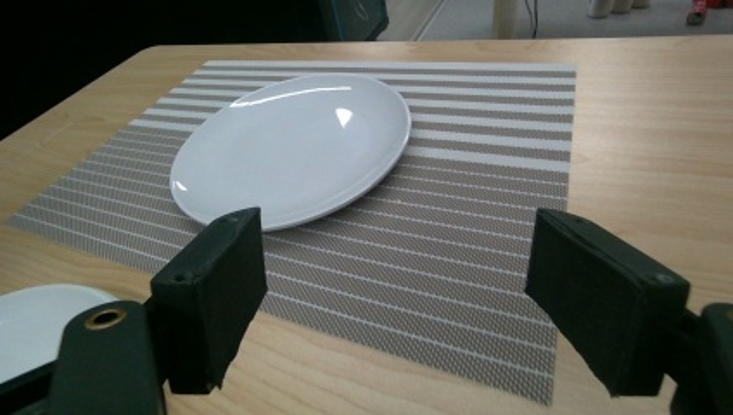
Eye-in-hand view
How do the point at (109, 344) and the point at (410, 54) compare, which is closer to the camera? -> The point at (109, 344) sits closer.
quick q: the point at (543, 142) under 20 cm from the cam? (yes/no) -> no
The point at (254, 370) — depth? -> It's about 19.8 cm away.
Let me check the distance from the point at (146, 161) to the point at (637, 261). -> approx 39.7 cm
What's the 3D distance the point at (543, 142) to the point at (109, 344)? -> Looks like 28.5 cm.
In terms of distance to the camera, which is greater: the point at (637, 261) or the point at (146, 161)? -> The point at (146, 161) lies farther out.
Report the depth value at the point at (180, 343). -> Maybe 6.7 cm.
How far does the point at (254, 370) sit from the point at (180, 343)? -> Looks like 14.7 cm.
